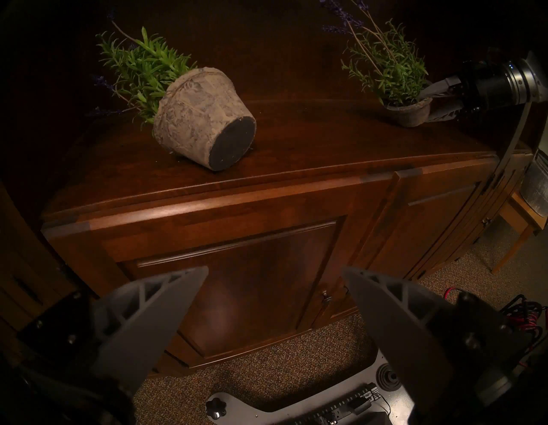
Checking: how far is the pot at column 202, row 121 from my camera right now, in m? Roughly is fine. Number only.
0.17

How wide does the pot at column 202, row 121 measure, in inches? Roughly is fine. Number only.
4

